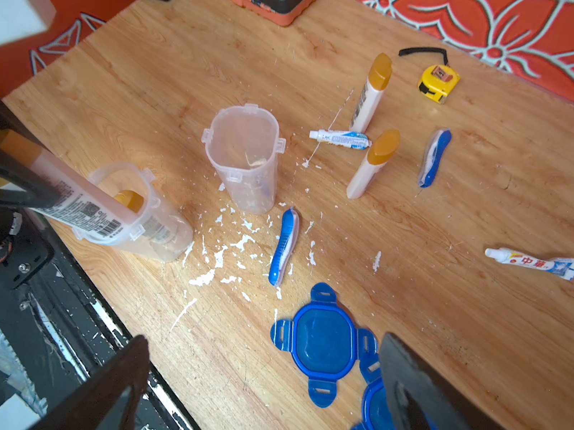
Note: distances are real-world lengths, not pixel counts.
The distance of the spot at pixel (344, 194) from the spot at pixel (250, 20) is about 41.1 centimetres.
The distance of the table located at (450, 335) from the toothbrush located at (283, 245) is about 23.3 centimetres.
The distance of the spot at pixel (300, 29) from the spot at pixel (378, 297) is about 49.7 centimetres.
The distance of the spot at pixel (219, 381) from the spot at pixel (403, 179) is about 37.4 centimetres.
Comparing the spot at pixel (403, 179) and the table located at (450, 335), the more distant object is the spot at pixel (403, 179).
